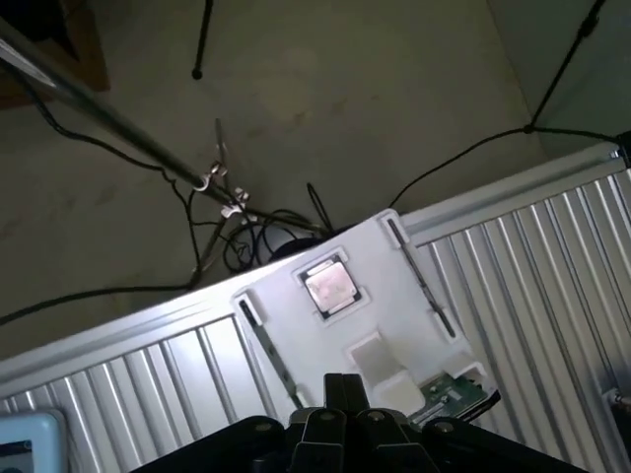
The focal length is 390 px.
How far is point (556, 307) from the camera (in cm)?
42.1
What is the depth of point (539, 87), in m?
1.244
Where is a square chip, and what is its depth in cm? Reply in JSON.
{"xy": [331, 287], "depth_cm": 38.8}
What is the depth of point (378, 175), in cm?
128.5
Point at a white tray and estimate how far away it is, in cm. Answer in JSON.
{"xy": [385, 261], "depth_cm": 40.5}
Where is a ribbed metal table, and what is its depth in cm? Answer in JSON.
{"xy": [552, 257], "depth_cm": 42.4}
